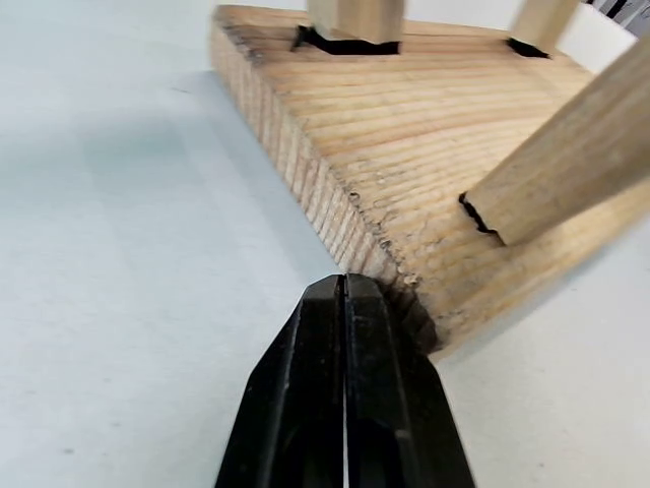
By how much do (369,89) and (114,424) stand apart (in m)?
0.133

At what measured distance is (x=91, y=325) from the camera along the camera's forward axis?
0.082 metres

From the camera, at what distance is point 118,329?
0.083m

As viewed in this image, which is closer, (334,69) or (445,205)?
(445,205)

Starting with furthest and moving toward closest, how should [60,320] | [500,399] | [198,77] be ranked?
[198,77]
[500,399]
[60,320]

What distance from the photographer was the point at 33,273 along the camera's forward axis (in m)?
0.084

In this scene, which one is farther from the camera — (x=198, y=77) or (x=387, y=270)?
(x=198, y=77)

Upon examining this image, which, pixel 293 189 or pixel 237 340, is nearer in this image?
pixel 237 340

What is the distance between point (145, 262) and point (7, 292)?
0.107 ft

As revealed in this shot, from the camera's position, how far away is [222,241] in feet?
0.344

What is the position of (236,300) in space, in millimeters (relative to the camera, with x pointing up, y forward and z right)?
(-11, 96, -31)

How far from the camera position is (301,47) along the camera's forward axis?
0.123 meters

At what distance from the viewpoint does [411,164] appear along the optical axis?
4.11 inches

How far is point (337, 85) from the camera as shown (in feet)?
0.377

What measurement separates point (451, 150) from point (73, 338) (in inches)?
5.18

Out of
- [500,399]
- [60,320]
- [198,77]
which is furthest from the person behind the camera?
[198,77]

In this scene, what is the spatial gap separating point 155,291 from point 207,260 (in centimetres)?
1.7

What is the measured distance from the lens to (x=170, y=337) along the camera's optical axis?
0.281 ft

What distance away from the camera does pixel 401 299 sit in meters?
0.082

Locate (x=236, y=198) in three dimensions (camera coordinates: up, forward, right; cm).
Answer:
(2.5, 11.6, -3.8)

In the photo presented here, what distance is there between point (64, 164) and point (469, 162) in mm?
140

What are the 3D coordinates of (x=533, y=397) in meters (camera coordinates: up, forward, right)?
(-0.045, 0.105, 0.067)

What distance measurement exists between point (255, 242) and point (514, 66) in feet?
0.619
